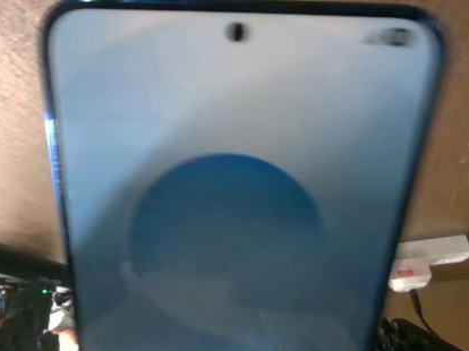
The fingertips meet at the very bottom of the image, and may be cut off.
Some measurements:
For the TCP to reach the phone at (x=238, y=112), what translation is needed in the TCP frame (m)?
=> For the tool tip to get to the phone, move it 0.005 meters right, 0.058 meters up and 0.003 meters back.
